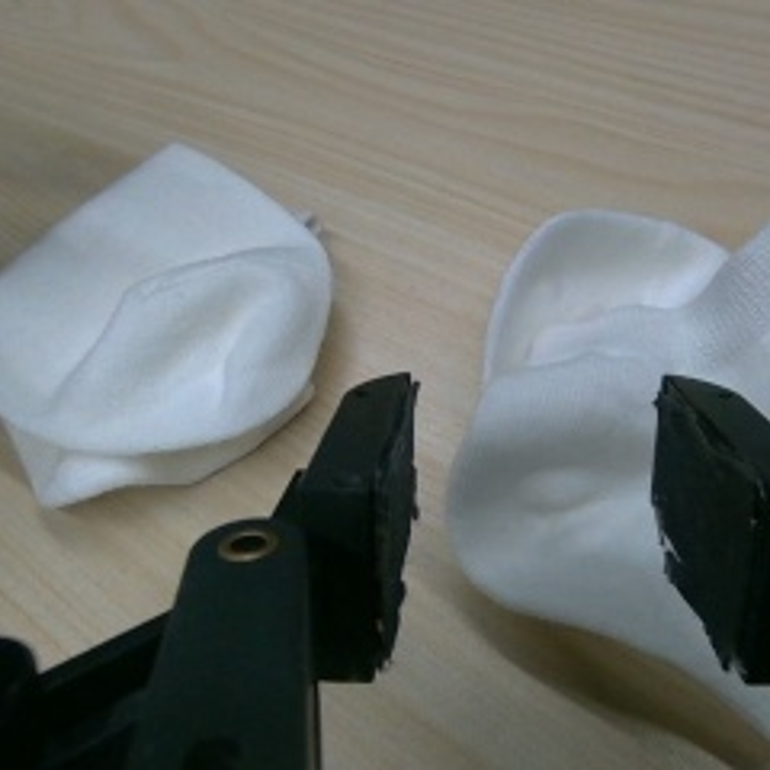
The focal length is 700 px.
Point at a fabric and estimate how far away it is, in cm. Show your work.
Location: (133, 344)
Edge pixels: (18, 442), (299, 224)
Apparent size = √((299 − 18)² + (442 − 224)²) = 356 px
Real size ≈ 8.1 cm
Distance = focal length × real size / apparent size = 700 × 8.1 / 356 = 15.9 cm
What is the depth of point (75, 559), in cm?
14.5
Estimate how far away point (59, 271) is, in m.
0.175
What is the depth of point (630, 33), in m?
0.242
